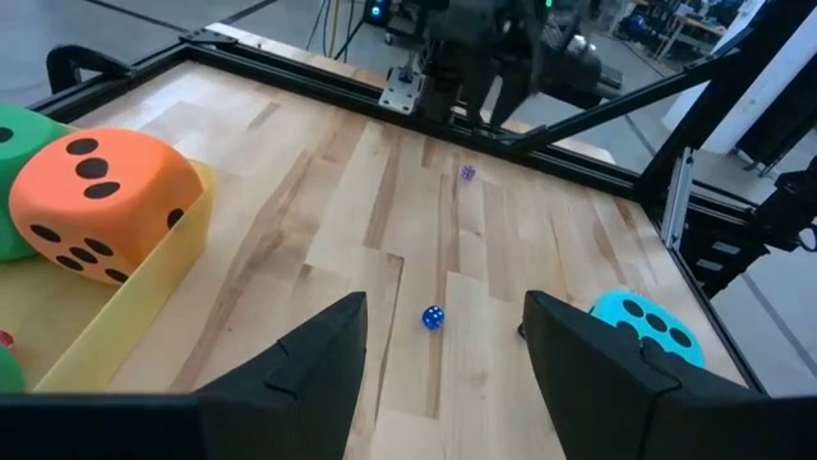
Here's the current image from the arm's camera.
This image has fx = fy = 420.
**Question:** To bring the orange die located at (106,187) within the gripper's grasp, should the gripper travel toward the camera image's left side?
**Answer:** yes

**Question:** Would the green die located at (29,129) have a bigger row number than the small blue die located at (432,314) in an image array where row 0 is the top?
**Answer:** no

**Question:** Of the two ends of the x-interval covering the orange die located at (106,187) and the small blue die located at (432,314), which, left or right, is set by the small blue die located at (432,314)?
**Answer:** right

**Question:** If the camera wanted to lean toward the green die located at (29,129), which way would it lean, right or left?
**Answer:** left

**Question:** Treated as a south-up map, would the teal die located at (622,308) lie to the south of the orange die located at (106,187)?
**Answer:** no

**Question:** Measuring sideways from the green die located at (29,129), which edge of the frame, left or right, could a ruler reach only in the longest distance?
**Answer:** right

